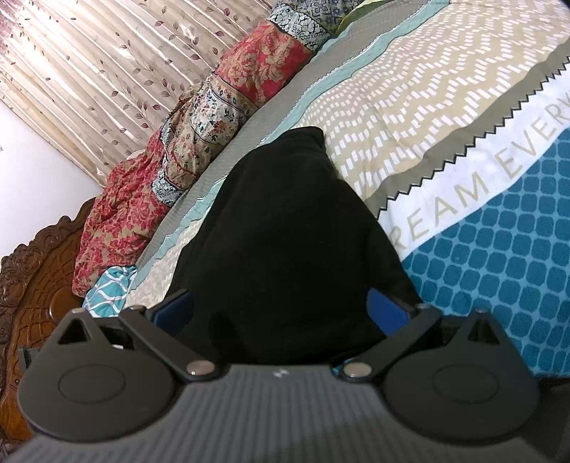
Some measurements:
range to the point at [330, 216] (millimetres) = 148
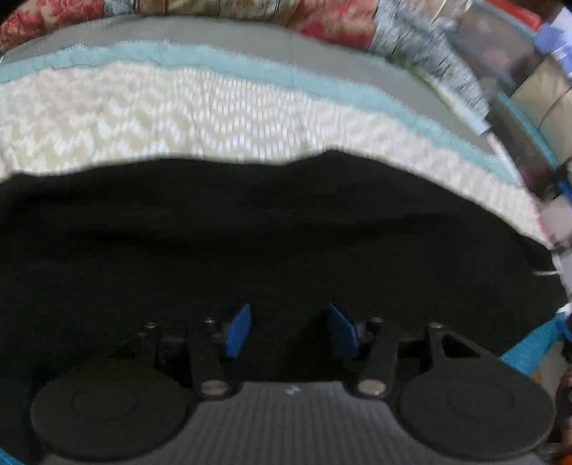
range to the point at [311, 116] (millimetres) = 279
